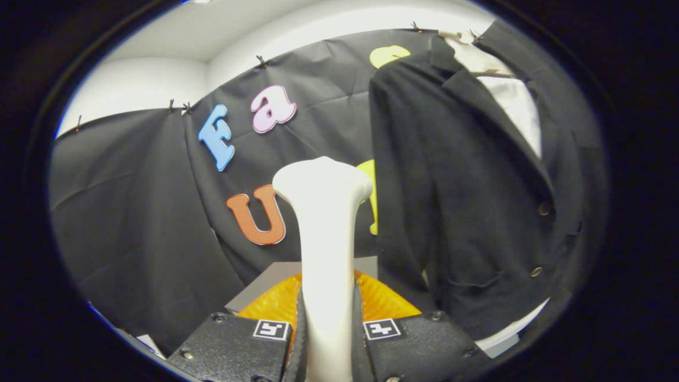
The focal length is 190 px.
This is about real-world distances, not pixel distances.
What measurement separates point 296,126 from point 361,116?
9.63 inches

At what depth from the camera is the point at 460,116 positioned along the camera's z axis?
6.79 inches

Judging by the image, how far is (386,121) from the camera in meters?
0.245

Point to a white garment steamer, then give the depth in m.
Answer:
(324,258), 0.106 m

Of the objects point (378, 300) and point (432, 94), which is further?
point (432, 94)

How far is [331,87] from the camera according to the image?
617 millimetres

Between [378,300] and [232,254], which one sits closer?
[378,300]

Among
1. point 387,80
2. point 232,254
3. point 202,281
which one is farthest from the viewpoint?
point 232,254

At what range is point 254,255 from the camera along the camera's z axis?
2.645 feet

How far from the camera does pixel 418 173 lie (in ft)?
0.716

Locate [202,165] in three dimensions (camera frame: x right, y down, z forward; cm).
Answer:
(-66.1, -15.0, 73.4)

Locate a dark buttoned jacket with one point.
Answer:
(466, 200)

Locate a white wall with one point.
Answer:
[185,64]

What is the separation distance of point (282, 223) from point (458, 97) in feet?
2.473

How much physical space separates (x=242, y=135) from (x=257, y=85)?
0.890ft

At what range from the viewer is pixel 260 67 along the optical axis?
0.622 m

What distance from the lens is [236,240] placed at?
0.787 meters

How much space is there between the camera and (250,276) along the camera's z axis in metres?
0.830

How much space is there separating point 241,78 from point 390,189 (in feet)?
2.922

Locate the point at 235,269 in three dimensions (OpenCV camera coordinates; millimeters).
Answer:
(-553, 478, 817)

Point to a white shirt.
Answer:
(513, 100)
